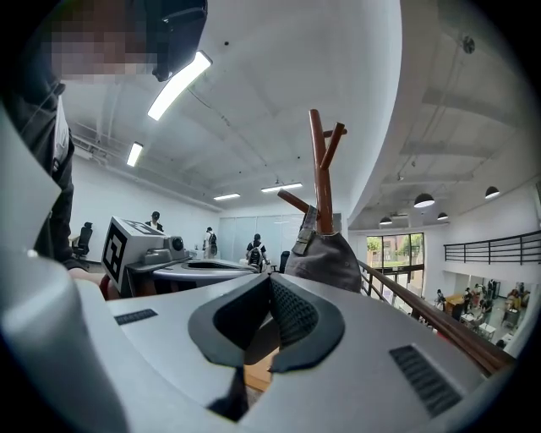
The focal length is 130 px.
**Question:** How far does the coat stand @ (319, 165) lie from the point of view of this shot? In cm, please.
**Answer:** 24.8 cm

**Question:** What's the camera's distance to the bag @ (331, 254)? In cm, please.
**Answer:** 16.5 cm

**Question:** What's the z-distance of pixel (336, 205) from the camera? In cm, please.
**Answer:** 375.3 cm

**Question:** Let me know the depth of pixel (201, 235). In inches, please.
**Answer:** 205.4 in

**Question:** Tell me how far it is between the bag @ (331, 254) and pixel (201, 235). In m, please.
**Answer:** 6.042 m

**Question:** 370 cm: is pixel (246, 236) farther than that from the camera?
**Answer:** Yes

